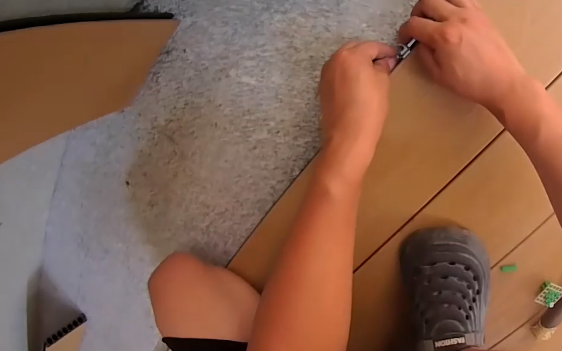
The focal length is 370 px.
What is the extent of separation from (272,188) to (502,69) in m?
0.34

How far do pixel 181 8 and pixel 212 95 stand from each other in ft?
0.42

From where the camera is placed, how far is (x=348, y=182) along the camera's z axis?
321 millimetres

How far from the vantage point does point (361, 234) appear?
50.5 centimetres

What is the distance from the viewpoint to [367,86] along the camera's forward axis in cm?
33.4

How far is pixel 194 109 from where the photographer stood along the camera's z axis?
1.644 ft

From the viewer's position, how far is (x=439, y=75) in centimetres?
33.5

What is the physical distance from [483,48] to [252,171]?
33.8 cm

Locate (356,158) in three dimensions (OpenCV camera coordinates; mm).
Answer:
(67, -15, 325)

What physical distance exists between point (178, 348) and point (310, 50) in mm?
440

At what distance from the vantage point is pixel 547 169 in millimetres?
280

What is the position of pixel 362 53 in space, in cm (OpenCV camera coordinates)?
(7.6, -12.2, 34.8)

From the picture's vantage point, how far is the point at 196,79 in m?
0.48

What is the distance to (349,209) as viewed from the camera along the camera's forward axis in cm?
32.1

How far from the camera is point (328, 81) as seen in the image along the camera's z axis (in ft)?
1.19

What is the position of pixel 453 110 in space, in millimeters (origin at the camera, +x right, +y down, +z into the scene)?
(195, -78, 387)
